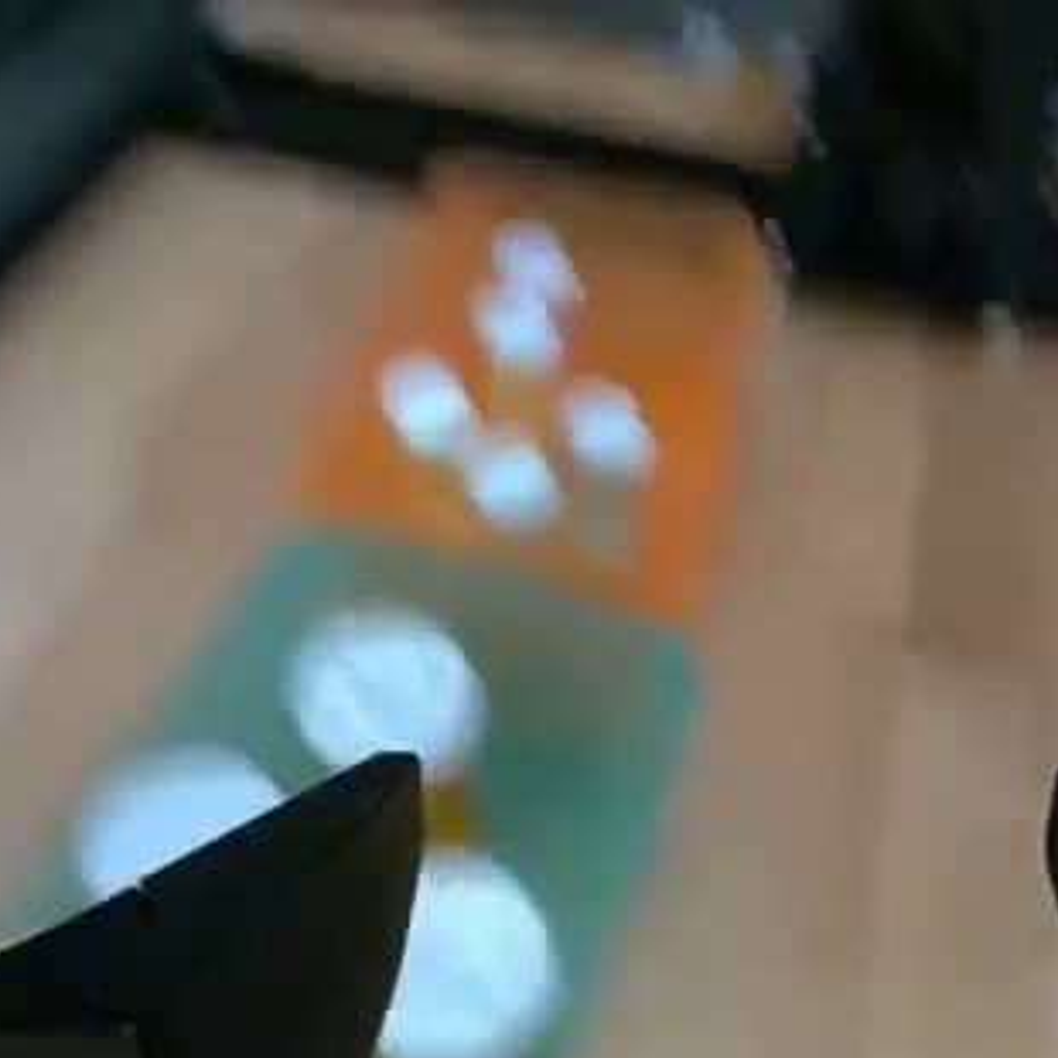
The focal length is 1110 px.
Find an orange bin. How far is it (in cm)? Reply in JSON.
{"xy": [663, 329], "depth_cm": 40.4}
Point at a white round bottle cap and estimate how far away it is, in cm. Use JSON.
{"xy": [186, 796], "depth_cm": 25.6}
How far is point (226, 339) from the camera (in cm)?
45.3
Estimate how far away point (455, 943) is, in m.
0.241
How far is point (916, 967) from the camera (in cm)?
32.1
